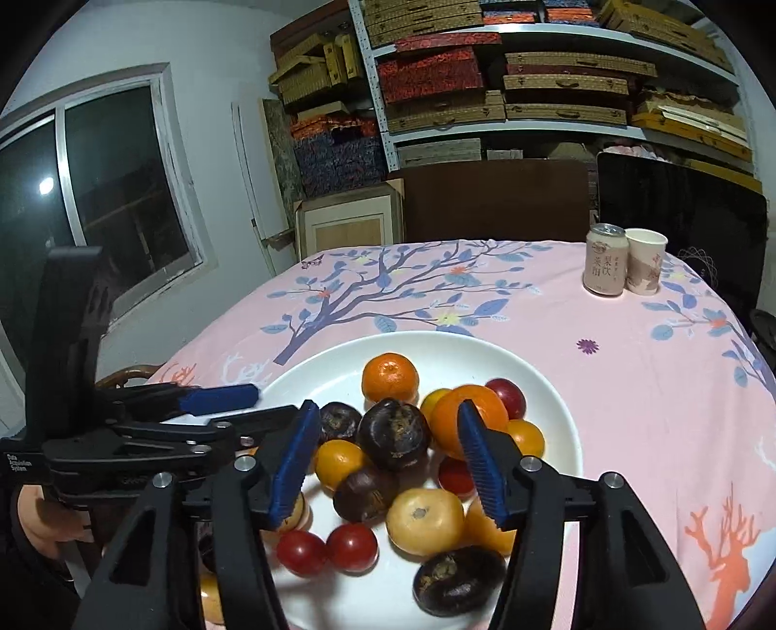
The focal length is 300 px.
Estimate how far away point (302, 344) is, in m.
0.378
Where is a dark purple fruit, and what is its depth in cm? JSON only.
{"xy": [396, 434], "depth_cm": 15.5}
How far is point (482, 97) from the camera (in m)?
0.900
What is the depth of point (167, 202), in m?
1.034
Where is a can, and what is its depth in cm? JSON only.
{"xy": [604, 264], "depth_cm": 31.5}
